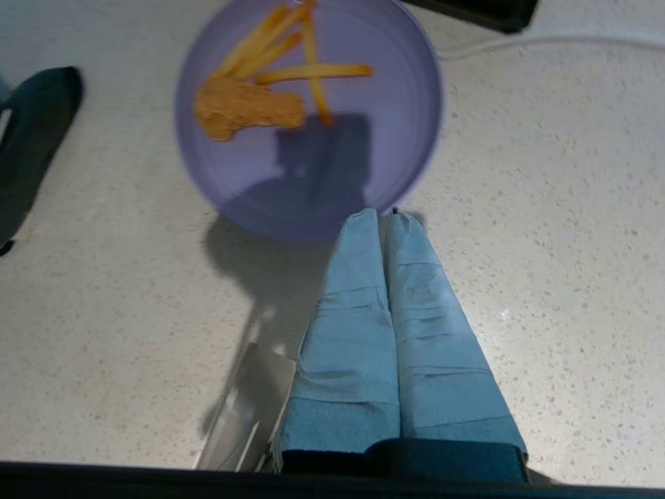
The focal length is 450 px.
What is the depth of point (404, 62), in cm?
32.0
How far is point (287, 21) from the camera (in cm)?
33.4
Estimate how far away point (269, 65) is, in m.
0.336
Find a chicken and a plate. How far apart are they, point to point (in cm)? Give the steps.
Chicken: pixel (237, 104), depth ≈ 32.3 cm
Plate: pixel (286, 181), depth ≈ 34.0 cm
Difference in the image plane ≈ 6.2 cm
Depth difference = 34.0 − 32.3 = 1.7 cm
Total distance = √(difference in the image plane² + depth difference²) = √(6.2² + 1.7²) = 6.4 cm
